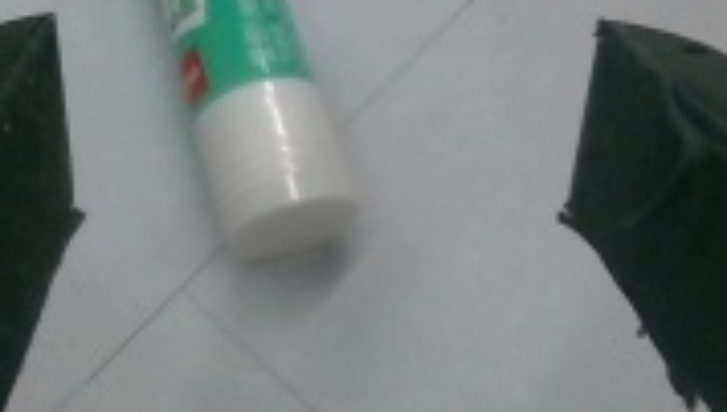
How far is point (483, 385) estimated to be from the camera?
16.8 centimetres

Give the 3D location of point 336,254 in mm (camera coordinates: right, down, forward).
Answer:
(-6, 9, 175)

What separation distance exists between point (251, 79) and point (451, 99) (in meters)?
0.050

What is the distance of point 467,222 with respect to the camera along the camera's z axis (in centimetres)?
18.1

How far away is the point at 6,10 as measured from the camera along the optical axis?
189mm

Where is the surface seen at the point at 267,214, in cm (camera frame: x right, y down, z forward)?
(-1.7, 0.1, 15.3)

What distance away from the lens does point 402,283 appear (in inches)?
6.87

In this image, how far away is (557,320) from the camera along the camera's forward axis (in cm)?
17.5

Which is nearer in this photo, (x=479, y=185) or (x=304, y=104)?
(x=304, y=104)

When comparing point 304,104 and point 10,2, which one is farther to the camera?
point 10,2

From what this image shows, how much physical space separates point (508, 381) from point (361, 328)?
0.094ft

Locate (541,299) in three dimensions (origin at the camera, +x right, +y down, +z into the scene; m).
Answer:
(0.034, 0.018, 0.177)

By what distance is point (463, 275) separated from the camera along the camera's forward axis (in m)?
0.177

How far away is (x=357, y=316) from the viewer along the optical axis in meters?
0.171

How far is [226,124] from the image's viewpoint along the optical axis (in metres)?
0.159

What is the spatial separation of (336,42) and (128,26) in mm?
46

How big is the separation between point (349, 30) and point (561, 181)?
0.184ft

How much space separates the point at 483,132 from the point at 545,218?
2.2 centimetres

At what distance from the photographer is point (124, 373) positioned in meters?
0.161

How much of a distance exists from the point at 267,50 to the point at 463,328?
0.211ft
